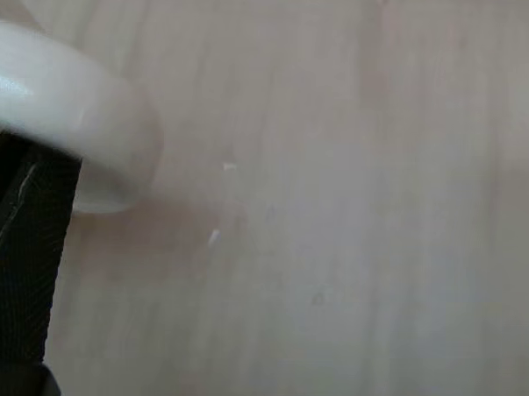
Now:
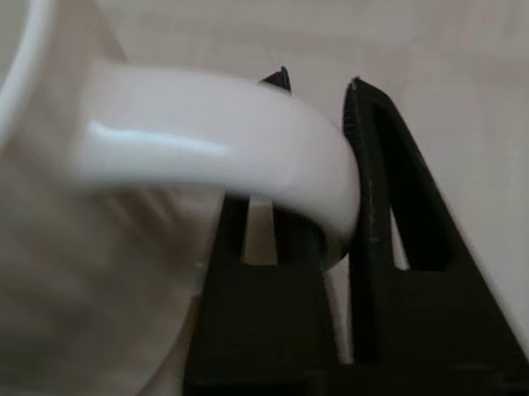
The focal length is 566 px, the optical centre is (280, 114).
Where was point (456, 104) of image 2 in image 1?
[432, 20]
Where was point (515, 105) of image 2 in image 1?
[486, 21]
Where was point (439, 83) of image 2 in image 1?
[417, 2]
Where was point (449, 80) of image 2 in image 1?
out of view
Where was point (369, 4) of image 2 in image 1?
out of view
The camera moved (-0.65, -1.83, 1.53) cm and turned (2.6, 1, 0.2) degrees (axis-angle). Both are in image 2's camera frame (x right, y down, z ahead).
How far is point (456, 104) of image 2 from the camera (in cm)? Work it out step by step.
Match in image 1: (432, 20)
Lens distortion: small
Corrected for the turn = (432, 20) rotated by (-2.6, -1, -0.2) degrees = (420, 46)
Disparity in y = 46 - 104 = -58 px
Pixels from centre = 46 - 114 = -68 px
Depth = (focal length * move down - pixels from centre * move ahead) / disparity = (566 * (-1.83) - (-68) * 1.53) / (-58) = (-1035.78 - (-104.04)) / (-58) = -931.74 / (-58) = 16.1 cm
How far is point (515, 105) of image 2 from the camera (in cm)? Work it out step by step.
Match in image 1: (486, 21)
Lens distortion: small
Corrected for the turn = (486, 21) rotated by (-2.6, -1, -0.2) degrees = (473, 47)
Disparity in y = 47 - 105 = -58 px
Pixels from centre = 47 - 114 = -67 px
Depth = (focal length * move down - pixels from centre * move ahead) / disparity = (566 * (-1.83) - (-67) * 1.53) / (-58) = (-1035.78 - (-102.51)) / (-58) = -933.27 / (-58) = 16.1 cm
